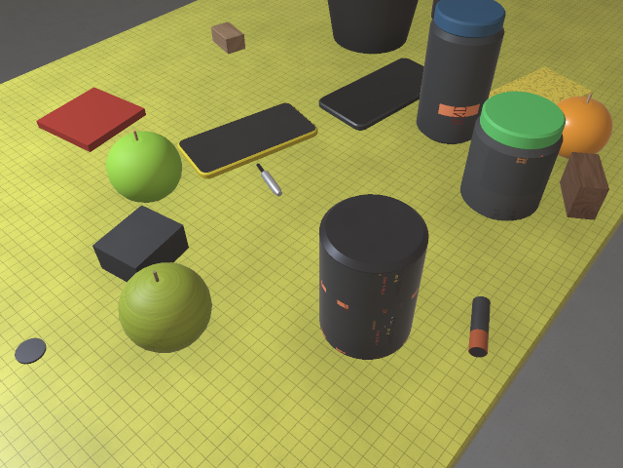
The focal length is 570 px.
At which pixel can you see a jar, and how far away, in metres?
(512,155), 0.477 metres

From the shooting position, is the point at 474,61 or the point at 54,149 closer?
the point at 474,61

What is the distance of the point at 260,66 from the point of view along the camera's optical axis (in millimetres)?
742

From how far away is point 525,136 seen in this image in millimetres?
465

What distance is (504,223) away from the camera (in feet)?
1.755

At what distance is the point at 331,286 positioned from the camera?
38.8cm

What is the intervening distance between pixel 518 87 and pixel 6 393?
1.958ft

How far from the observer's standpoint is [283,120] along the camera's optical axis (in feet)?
2.108

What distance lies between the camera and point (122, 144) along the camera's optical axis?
0.524 m

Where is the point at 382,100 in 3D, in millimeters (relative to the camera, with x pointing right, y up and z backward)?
(84, 157, -668)

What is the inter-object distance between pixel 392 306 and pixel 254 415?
4.97 inches

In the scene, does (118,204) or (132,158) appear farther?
(118,204)

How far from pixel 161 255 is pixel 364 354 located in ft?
0.634

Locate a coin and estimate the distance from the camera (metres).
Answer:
(30,351), 0.442 metres

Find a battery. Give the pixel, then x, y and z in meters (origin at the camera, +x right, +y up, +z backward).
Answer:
(479, 327), at (0.131, -0.072, -0.436)

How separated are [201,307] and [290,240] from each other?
0.132 m

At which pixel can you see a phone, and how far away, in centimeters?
(245, 139), 61.8 centimeters

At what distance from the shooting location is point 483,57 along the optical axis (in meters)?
0.542

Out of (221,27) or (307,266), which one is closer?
(307,266)

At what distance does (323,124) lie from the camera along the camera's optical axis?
651mm

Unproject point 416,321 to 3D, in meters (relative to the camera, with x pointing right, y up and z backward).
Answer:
(0.085, -0.071, -0.458)
